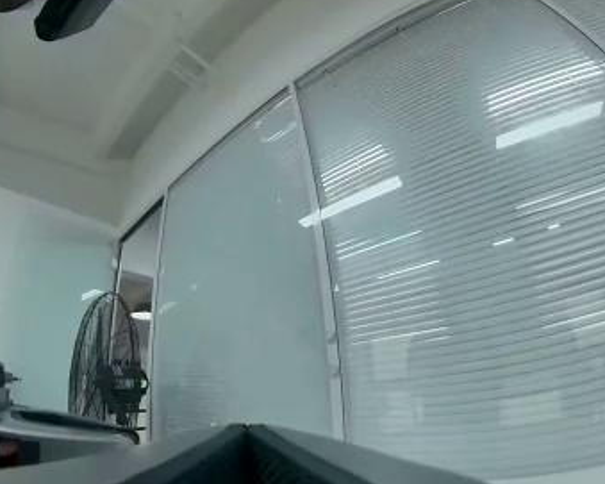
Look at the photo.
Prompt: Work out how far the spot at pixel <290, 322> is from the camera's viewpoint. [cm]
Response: 84.2 centimeters from the camera.

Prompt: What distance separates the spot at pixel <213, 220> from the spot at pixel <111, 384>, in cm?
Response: That's roughly 88.0 centimeters.

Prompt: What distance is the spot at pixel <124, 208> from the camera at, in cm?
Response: Its depth is about 225.7 centimeters.

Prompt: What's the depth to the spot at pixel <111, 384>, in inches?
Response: Roughly 30.7 inches.

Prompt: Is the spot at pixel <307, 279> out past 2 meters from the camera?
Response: No.

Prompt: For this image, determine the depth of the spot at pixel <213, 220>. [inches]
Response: Maybe 50.4 inches.

